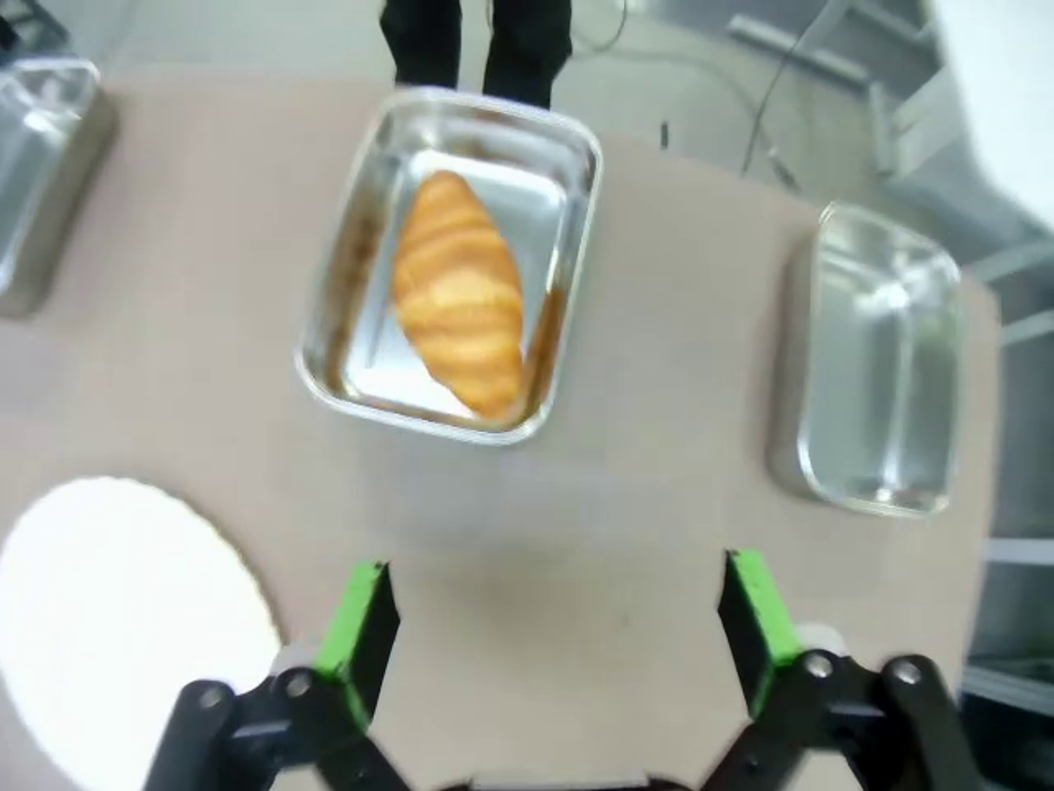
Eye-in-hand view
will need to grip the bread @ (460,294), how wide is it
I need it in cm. 6.9 cm.
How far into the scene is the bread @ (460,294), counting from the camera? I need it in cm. 29.3 cm.
